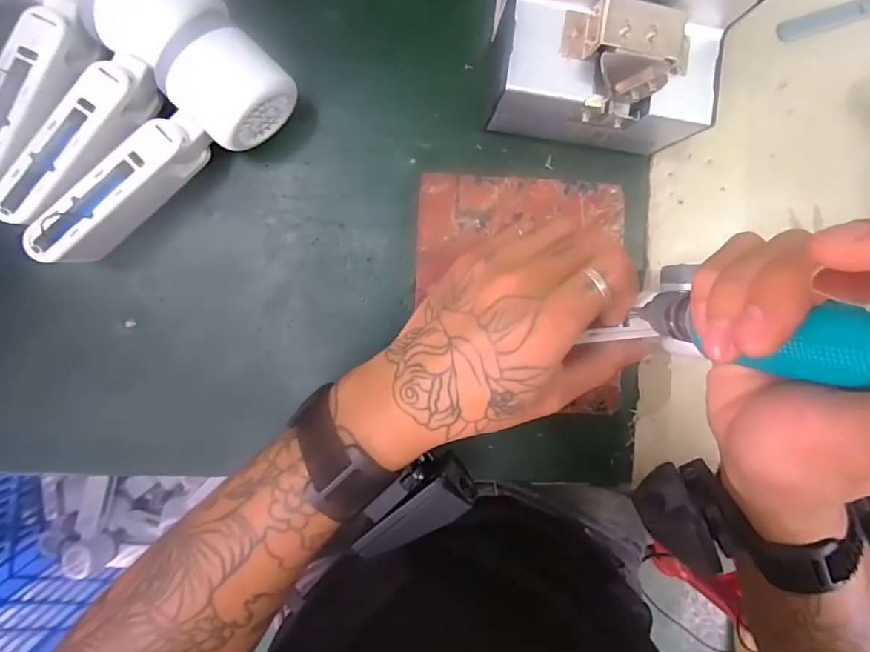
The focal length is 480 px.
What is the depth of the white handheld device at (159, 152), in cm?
28.2
